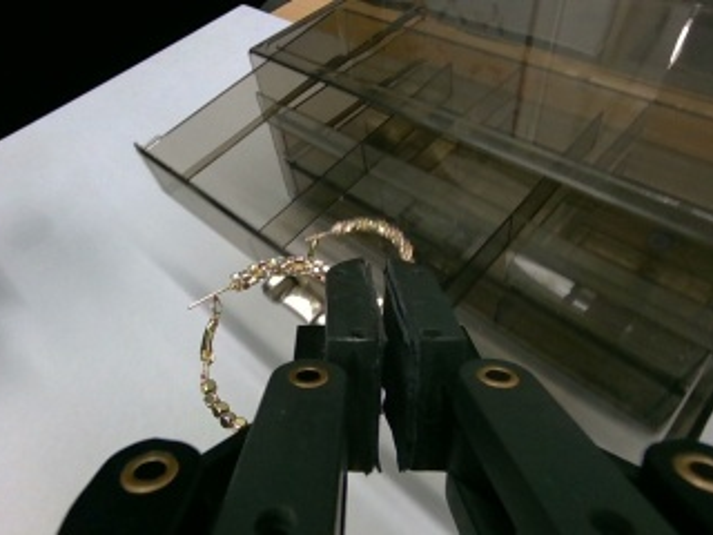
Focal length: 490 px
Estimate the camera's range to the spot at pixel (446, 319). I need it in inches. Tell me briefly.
Roughly 3 inches from the viewpoint.

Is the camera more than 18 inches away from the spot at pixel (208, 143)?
No

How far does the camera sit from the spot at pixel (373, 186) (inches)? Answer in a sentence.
I'd estimate 9 inches.

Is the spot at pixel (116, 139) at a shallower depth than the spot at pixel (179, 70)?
Yes

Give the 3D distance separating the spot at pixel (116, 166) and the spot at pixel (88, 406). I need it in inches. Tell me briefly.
About 8 inches apart.

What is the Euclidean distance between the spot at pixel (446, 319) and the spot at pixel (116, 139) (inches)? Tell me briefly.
15 inches

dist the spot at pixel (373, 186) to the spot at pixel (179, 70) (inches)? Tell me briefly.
13 inches or so.

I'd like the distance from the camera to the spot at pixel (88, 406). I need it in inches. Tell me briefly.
9 inches from the camera.

